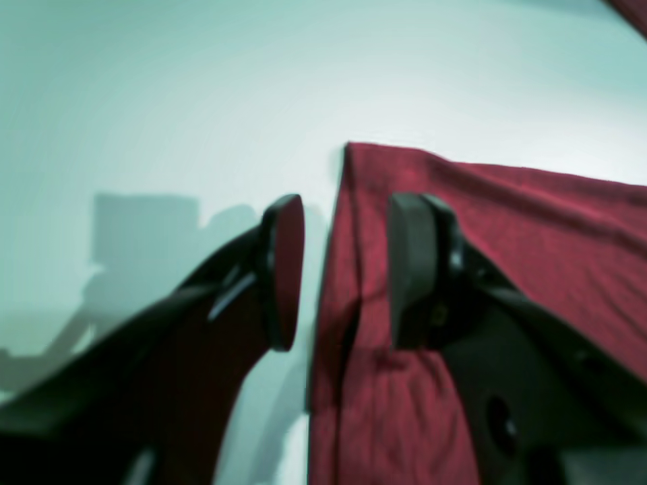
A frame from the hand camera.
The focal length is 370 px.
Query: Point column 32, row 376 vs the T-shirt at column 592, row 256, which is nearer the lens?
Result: point column 32, row 376
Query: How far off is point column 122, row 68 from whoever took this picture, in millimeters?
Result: 210mm
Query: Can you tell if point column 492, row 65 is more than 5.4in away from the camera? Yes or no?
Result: yes
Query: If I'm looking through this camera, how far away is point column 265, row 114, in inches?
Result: 8.2in
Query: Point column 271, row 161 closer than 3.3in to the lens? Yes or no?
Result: no
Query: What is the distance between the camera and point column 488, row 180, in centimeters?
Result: 20.7cm
